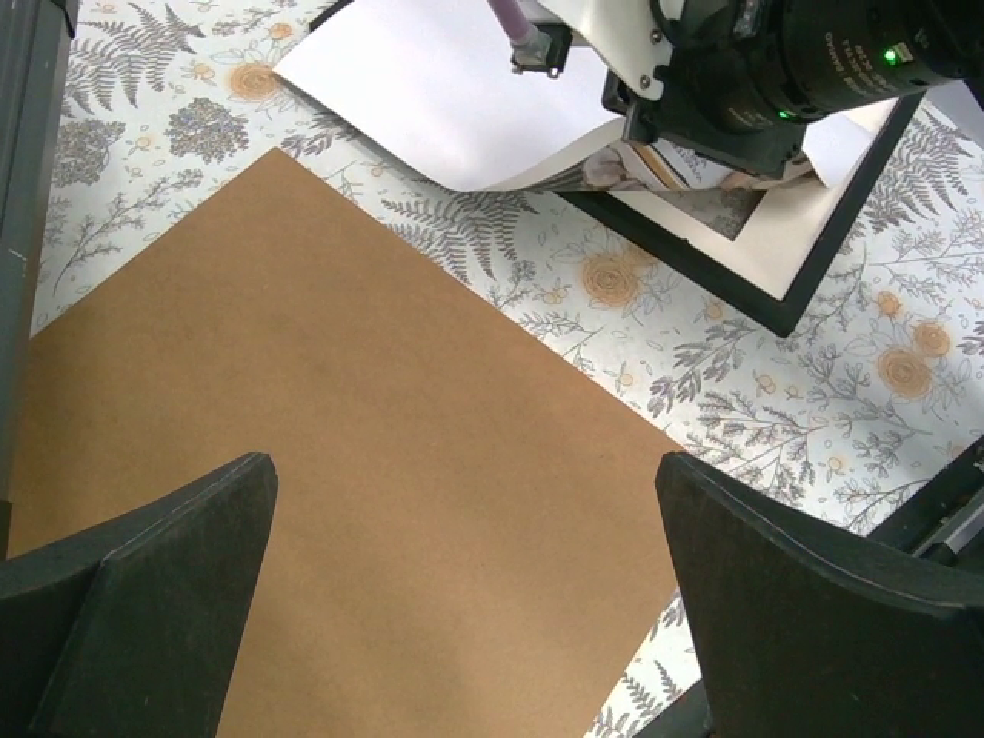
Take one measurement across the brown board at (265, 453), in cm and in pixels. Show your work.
True size: about 39.9 cm
Edge pixels: (72, 309), (600, 702)
Size in pixels = sqrt((600 - 72)^2 + (702 - 309)^2) = 658 px
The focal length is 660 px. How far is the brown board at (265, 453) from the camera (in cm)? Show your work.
Distance from the camera = focal length * true size / size in pixels = 660 * 39.9 / 658 = 40.0 cm
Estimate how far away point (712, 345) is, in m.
0.460
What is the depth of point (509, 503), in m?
0.401
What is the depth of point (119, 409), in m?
0.398
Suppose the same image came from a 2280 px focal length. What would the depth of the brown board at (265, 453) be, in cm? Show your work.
Distance from the camera = focal length * true size / size in pixels = 2280 * 39.9 / 658 = 138.3 cm
